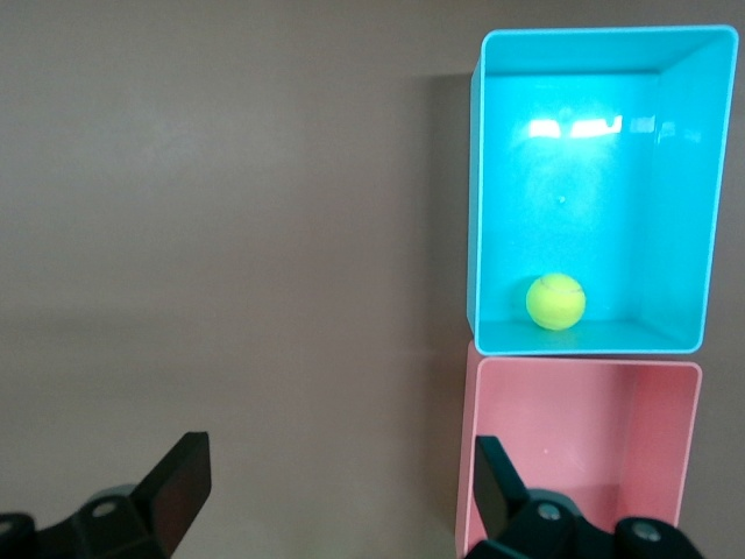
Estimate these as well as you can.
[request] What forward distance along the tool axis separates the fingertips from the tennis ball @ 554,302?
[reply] around 348 millimetres
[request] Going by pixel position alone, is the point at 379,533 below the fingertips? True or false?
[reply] true
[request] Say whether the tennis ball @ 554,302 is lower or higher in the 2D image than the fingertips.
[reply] higher
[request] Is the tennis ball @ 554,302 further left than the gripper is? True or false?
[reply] false
